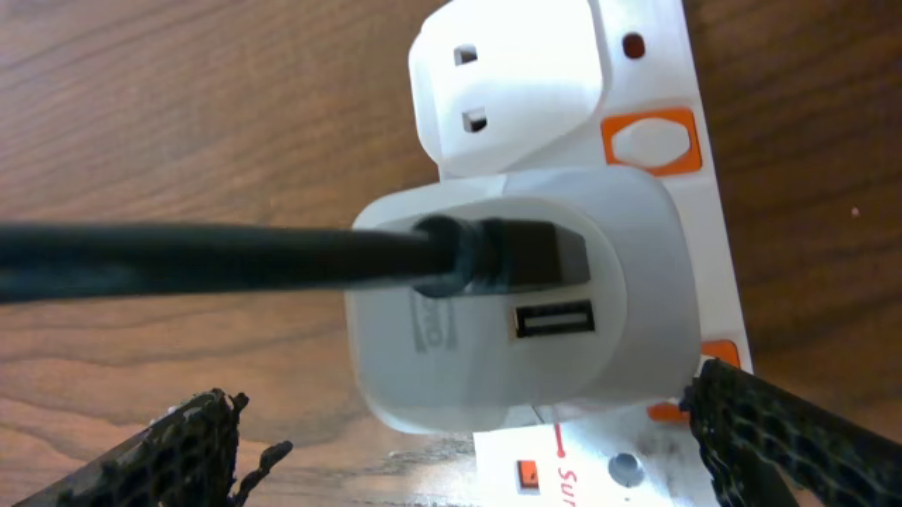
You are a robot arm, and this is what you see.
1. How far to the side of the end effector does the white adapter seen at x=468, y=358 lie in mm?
right 4
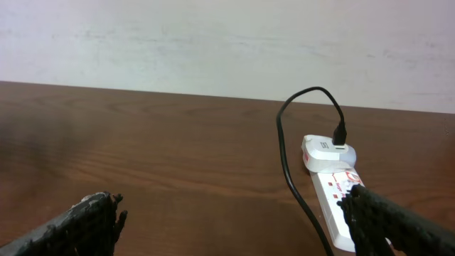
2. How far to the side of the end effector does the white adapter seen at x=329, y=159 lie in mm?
right 142
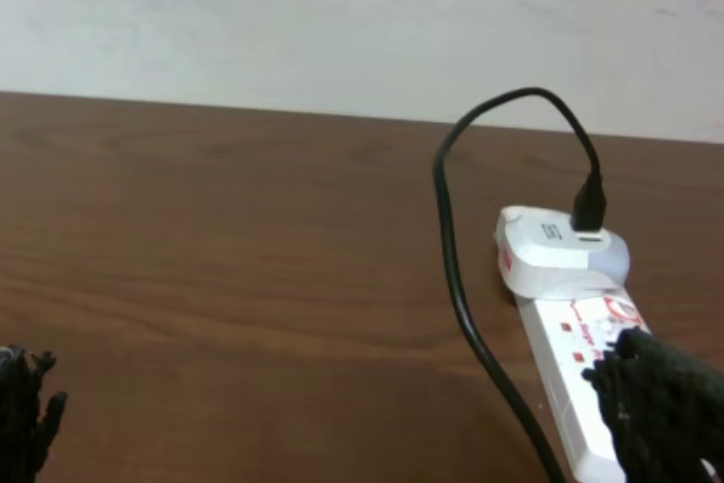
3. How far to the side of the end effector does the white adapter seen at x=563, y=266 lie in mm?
right 142
